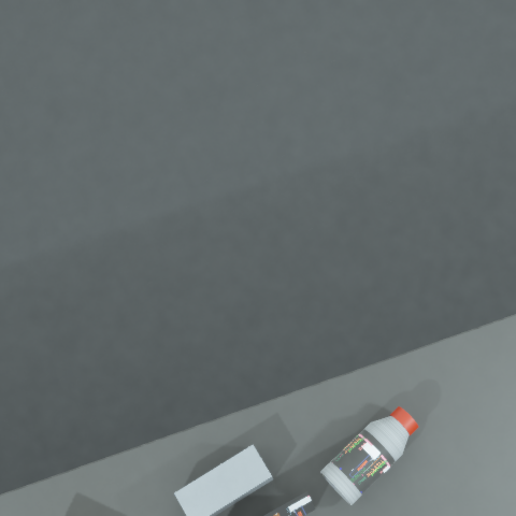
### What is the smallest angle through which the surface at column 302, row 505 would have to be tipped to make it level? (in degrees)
Approximately 77°.

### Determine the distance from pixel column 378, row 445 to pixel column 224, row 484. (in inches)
Approximately 6in.

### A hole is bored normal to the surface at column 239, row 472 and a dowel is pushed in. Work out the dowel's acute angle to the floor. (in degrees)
Approximately 90°.

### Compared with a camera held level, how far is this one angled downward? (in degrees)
Approximately 73°.

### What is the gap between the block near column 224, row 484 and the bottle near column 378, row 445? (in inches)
Approximately 2in.

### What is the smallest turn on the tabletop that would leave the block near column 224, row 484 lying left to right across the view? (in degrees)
Approximately 31°.

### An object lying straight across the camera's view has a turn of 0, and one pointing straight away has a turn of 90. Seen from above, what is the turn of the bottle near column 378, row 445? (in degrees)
Approximately 43°.

